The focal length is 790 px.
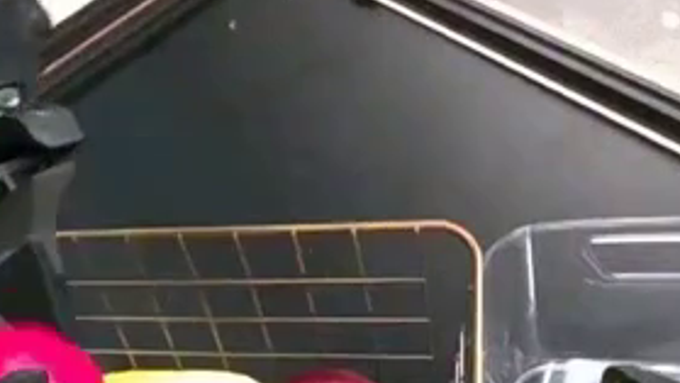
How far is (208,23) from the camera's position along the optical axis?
2.343 ft

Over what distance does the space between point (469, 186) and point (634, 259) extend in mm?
172

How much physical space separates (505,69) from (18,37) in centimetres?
43.1

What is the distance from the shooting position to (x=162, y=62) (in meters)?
0.688

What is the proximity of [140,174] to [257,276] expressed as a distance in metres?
0.148

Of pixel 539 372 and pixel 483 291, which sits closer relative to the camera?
pixel 483 291

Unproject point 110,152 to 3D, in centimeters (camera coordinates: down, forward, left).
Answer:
(-3.1, 62.3, 18.3)

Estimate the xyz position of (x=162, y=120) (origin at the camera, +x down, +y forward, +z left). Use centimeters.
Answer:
(-5.6, 63.5, 14.4)

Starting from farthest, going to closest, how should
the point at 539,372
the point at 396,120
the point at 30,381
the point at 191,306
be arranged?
the point at 396,120 → the point at 191,306 → the point at 539,372 → the point at 30,381

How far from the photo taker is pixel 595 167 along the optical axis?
529mm

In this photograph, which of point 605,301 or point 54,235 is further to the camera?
point 605,301

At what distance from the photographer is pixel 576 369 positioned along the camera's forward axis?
0.433m

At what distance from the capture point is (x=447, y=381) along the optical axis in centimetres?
44.2

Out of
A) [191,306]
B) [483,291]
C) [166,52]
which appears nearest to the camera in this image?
[483,291]

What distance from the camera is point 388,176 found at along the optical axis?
553mm

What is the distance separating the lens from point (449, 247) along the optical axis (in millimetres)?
504

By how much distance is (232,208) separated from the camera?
0.558m

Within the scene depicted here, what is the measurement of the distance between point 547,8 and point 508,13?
1.434m

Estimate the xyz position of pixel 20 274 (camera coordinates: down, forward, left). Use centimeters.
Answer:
(3.1, 28.8, 12.1)

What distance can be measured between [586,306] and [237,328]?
0.207m

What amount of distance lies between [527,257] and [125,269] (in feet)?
0.933

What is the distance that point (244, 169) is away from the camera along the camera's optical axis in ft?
1.910

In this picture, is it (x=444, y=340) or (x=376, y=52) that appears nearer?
(x=444, y=340)
